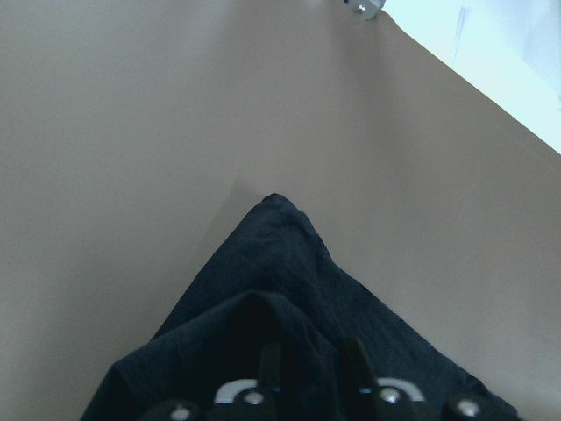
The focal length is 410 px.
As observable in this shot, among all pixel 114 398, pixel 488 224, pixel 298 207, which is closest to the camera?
pixel 114 398

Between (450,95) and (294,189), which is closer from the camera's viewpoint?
(294,189)

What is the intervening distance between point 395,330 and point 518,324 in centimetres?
20.8

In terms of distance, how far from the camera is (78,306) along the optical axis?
23.8cm

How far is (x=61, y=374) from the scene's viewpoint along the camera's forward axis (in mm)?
226

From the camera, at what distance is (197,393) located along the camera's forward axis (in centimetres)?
16.3

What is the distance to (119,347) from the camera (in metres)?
0.244

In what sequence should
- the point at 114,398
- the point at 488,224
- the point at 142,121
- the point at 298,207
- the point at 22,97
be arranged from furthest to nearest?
the point at 488,224, the point at 298,207, the point at 142,121, the point at 22,97, the point at 114,398

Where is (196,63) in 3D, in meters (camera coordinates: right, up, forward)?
(-0.065, 0.116, 0.316)

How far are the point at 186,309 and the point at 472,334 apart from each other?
29.7cm

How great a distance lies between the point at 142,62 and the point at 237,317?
0.210 metres

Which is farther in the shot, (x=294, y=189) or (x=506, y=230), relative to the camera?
(x=506, y=230)

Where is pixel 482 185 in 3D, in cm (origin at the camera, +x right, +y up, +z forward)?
(23.3, 3.1, 47.1)

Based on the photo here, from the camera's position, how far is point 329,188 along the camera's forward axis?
0.361 m

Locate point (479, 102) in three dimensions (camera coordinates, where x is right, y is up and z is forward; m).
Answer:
(0.242, 0.135, 0.498)

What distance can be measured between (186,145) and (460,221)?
0.304m

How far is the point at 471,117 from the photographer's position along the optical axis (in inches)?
19.07

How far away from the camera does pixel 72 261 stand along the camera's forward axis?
243 millimetres

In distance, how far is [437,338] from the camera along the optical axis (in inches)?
14.77

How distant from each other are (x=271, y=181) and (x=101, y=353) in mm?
173

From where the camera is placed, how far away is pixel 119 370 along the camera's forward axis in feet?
0.512

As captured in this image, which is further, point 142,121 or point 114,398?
point 142,121

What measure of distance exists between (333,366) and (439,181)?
0.322m
